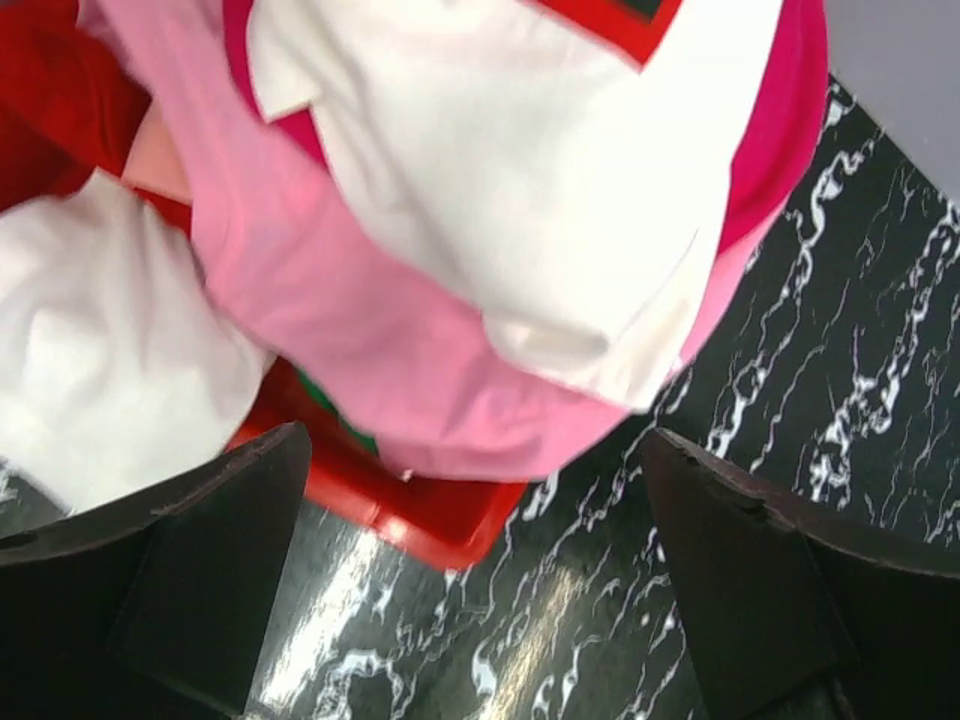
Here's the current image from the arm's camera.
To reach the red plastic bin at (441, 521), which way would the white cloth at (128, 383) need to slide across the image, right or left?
right
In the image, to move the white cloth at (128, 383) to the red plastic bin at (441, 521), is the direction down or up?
down
